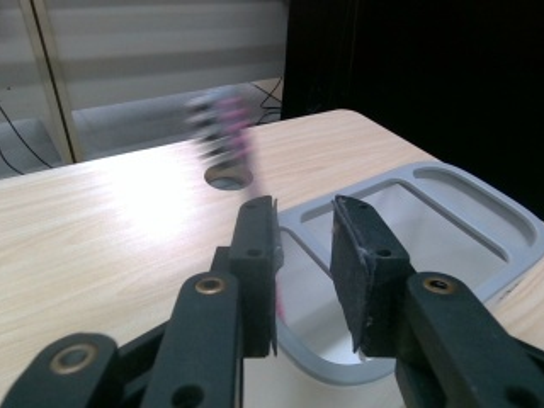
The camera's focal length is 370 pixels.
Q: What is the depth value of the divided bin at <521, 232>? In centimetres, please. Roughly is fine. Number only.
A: 18
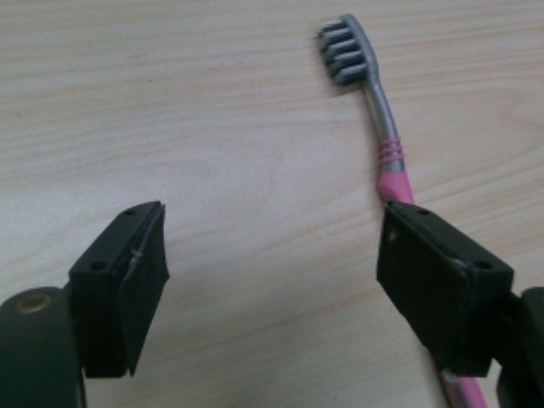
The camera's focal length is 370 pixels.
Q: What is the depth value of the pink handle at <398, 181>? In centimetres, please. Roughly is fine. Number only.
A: 15
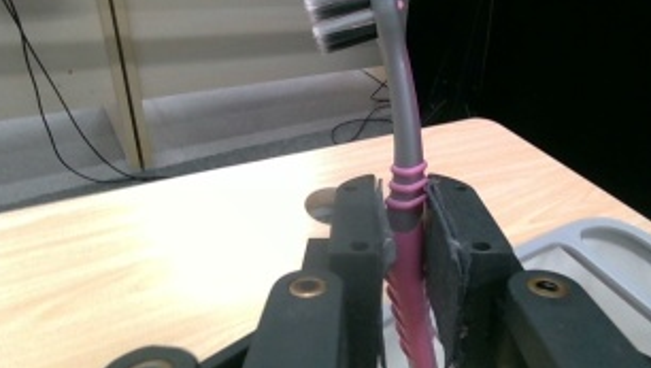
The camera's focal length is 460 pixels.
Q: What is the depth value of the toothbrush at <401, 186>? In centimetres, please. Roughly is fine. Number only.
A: 10
